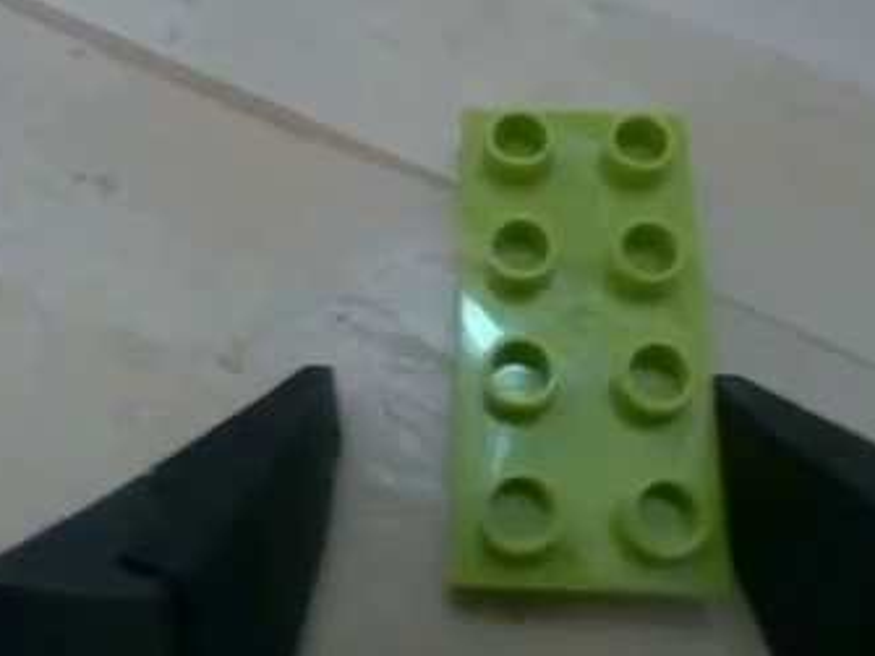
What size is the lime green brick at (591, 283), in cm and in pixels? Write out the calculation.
Actual span ≈ 5.8 cm
Edge pixels: (591, 113), (591, 591)
Span in the image = 591 - 113 = 478 px
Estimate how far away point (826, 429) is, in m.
0.087
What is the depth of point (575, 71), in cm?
11.3
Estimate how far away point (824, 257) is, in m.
0.103
